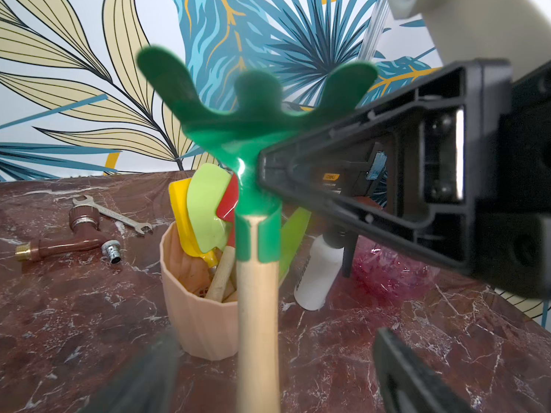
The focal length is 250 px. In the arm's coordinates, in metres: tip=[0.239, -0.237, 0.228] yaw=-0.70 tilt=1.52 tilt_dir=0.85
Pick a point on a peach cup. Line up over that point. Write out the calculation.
Peach cup: pixel (195, 324)
Going straight down, the gripper lands at: (269, 350)
Gap right in the picture ≈ -0.038 m
Gap up in the picture ≈ 0.091 m
Picture right, in the arm's axes = (cos(yaw), sin(yaw)) = (cos(-0.70), sin(-0.70)) = (0.765, -0.644)
Picture up, in the arm's axes = (-sin(yaw), cos(yaw)) = (0.644, 0.765)
Move = gap right × picture right + gap up × picture up = -0.038 × (0.765, -0.644) + 0.091 × (0.644, 0.765) = (0.030, 0.094) m
Goal = tip + move = (0.239, -0.237) + (0.030, 0.094) = (0.269, -0.143) m
Length of the move = √(0.030² + 0.094²) = 0.099 m
Already lined up (within 0.02 m)? 0.099 ≥ 0.02, so no
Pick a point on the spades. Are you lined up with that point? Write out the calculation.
Spades: pixel (203, 207)
Going straight down, the gripper lands at: (269, 350)
Gap right in the picture ≈ -0.063 m
Gap up in the picture ≈ 0.196 m
Picture right, in the arm's axes = (cos(yaw), sin(yaw)) = (cos(-0.70), sin(-0.70)) = (0.765, -0.644)
Picture up, in the arm's axes = (-sin(yaw), cos(yaw)) = (0.644, 0.765)
Move = gap right × picture right + gap up × picture up = -0.063 × (0.765, -0.644) + 0.196 × (0.644, 0.765) = (0.078, 0.191) m
Goal = tip + move = (0.239, -0.237) + (0.078, 0.191) = (0.317, -0.046) m
Length of the move = √(0.078² + 0.191²) = 0.206 m
Lined up (within 0.02 m)? 0.206 ≥ 0.02, so no
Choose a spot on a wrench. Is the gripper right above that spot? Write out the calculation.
Wrench: pixel (112, 213)
Going straight down, the gripper lands at: (269, 350)
Gap right in the picture ≈ -0.229 m
Gap up in the picture ≈ 0.306 m
Picture right, in the arm's axes = (cos(yaw), sin(yaw)) = (cos(-0.70), sin(-0.70)) = (0.765, -0.644)
Picture up, in the arm's axes = (-sin(yaw), cos(yaw)) = (0.644, 0.765)
Move = gap right × picture right + gap up × picture up = -0.229 × (0.765, -0.644) + 0.306 × (0.644, 0.765) = (0.022, 0.382) m
Goal = tip + move = (0.239, -0.237) + (0.022, 0.382) = (0.261, 0.145) m
Length of the move = √(0.022² + 0.382²) = 0.383 m
Lined up (within 0.02 m)? 0.383 ≥ 0.02, so no
